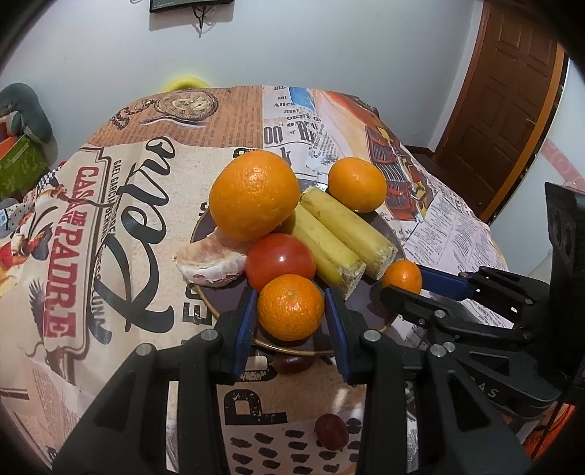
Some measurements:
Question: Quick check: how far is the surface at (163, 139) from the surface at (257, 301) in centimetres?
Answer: 28.4

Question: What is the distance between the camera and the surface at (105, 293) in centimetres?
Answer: 13.8

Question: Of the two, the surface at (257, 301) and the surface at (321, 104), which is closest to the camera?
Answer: surface at (257, 301)

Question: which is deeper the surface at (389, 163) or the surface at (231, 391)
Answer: surface at (389, 163)

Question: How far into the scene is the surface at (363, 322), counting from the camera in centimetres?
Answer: 8.6

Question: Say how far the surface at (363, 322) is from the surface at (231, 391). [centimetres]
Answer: 10.3

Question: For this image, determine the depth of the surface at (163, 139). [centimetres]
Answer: 26.4

